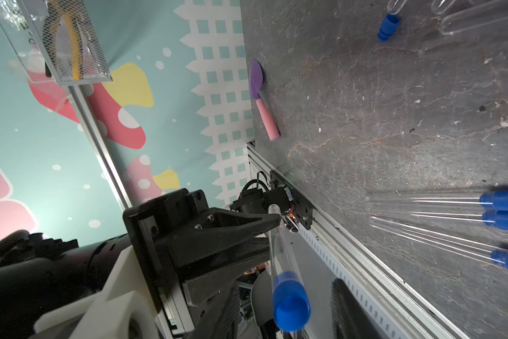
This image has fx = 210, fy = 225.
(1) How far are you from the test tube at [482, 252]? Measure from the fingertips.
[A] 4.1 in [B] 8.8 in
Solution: [B]
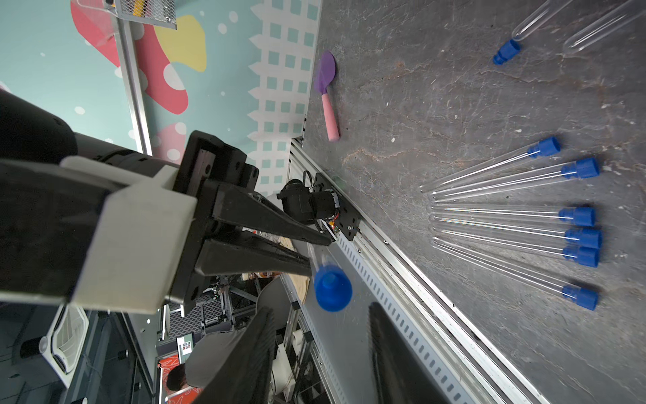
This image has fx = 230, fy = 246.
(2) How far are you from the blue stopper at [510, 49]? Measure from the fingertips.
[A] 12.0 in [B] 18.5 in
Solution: [A]
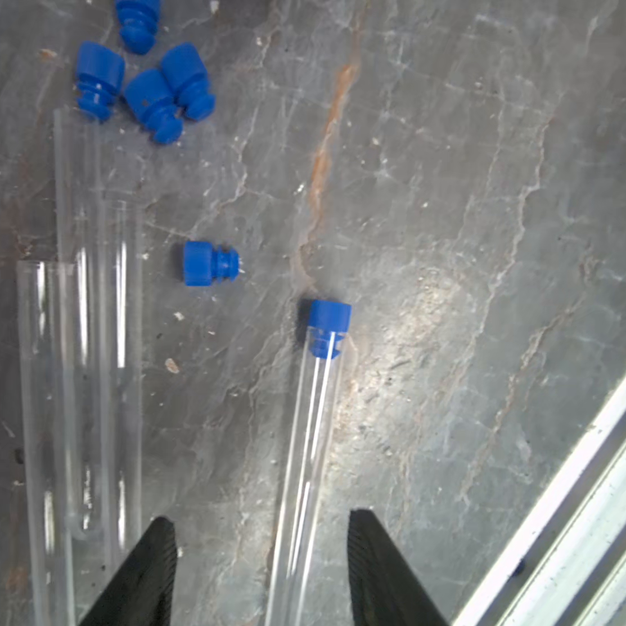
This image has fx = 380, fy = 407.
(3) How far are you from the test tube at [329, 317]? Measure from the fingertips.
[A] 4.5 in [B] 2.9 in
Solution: [B]
